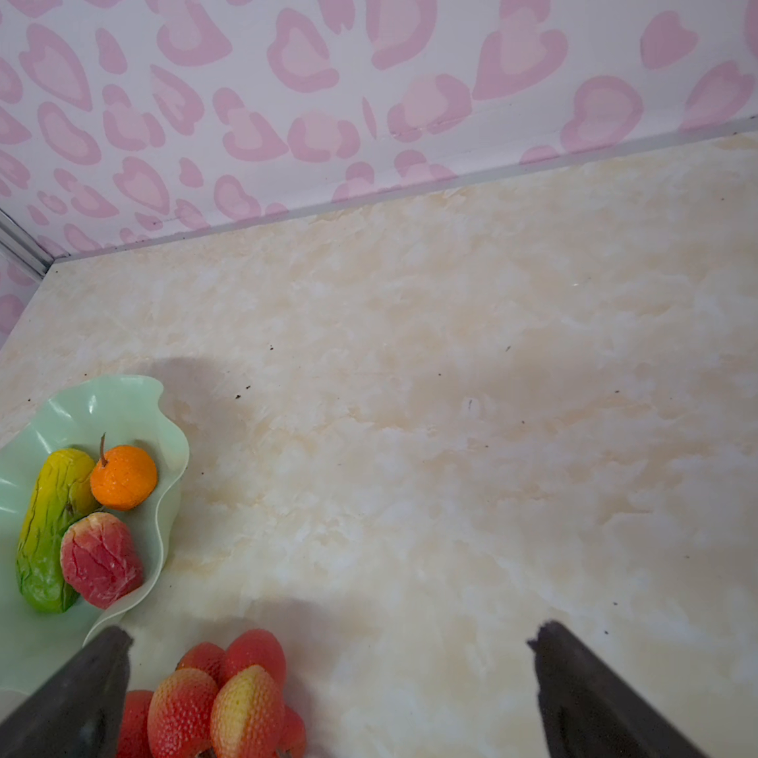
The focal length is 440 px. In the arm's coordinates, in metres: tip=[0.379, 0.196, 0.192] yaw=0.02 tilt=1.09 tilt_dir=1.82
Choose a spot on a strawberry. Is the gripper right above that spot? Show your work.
Strawberry: pixel (246, 731)
Going straight down, the gripper lands at: (463, 681)
Gap right in the picture ≈ -0.087 m
Gap up in the picture ≈ -0.019 m
Picture right, in the arm's axes = (cos(yaw), sin(yaw)) = (cos(0.02), sin(0.02)) = (1.000, 0.020)
Picture up, in the arm's axes = (-sin(yaw), cos(yaw)) = (-0.020, 1.000)
Move = gap right × picture right + gap up × picture up = -0.087 × (1.000, 0.020) + (-0.019) × (-0.020, 1.000) = (-0.087, -0.021) m
Target = tip + move = (0.379, 0.196) + (-0.087, -0.021) = (0.292, 0.175) m
Length of the move = √((-0.087)² + (-0.021)²) = 0.089 m
Lined up (within 0.02 m)? 0.089 ≥ 0.02, so no
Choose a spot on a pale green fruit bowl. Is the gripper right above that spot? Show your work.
Pale green fruit bowl: pixel (8, 644)
Going straight down, the gripper lands at: (463, 681)
Gap right in the picture ≈ -0.313 m
Gap up in the picture ≈ 0.026 m
Picture right, in the arm's axes = (cos(yaw), sin(yaw)) = (cos(0.02), sin(0.02)) = (1.000, 0.020)
Picture up, in the arm's axes = (-sin(yaw), cos(yaw)) = (-0.020, 1.000)
Move = gap right × picture right + gap up × picture up = -0.313 × (1.000, 0.020) + 0.026 × (-0.020, 1.000) = (-0.314, 0.020) m
Target = tip + move = (0.379, 0.196) + (-0.314, 0.020) = (0.065, 0.216) m
Length of the move = √((-0.314)² + 0.020²) = 0.315 m
Lined up (within 0.02 m)? 0.315 ≥ 0.02, so no
